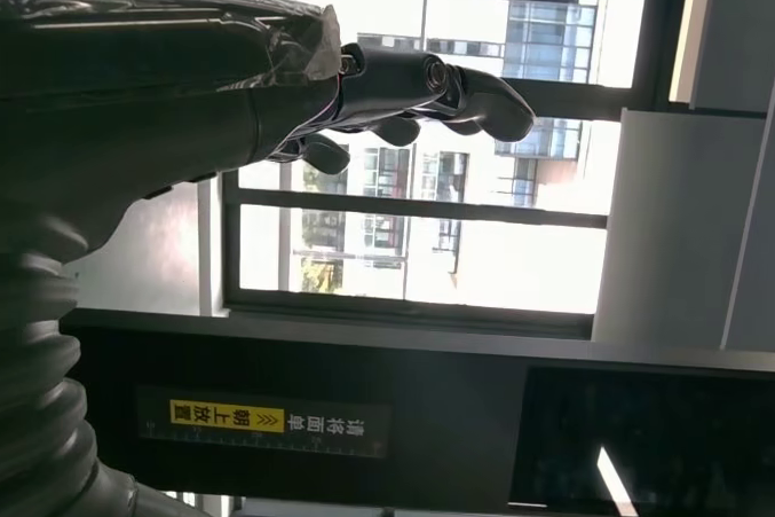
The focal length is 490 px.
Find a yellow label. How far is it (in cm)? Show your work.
Location: (207, 414)
Edge pixels: (170, 411), (284, 421)
Size in the image = sqrt((284 - 170)^2 + (421 - 411)^2) = 114 px
Actual size: about 8.3 cm
Depth = focal length * actual size / size in the image = 490 * 8.3 / 114 = 35.7 cm
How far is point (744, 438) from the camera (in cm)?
34.5
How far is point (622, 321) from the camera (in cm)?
182.3
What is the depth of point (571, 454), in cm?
34.9
